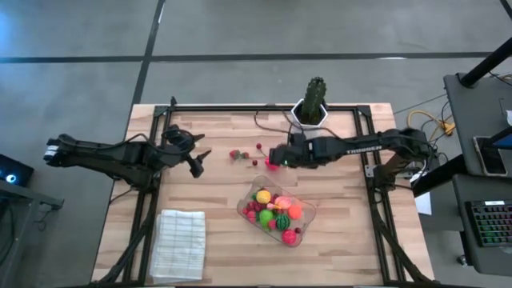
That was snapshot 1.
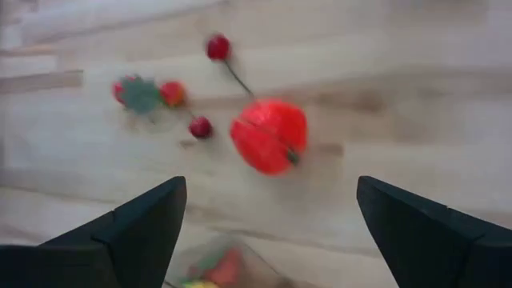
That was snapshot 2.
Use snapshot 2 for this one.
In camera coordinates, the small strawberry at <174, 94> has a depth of 26.3 centimeters.
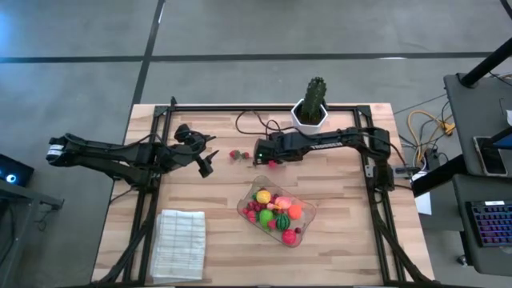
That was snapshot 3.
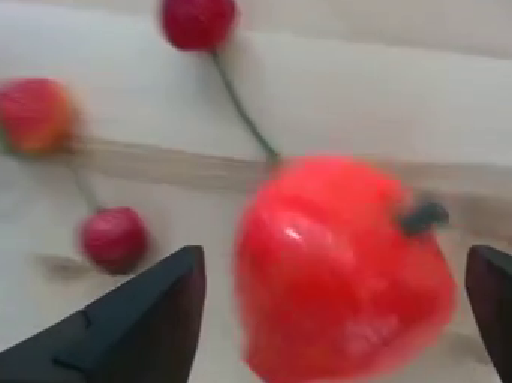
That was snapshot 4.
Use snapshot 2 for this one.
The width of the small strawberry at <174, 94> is 2.4 centimeters.
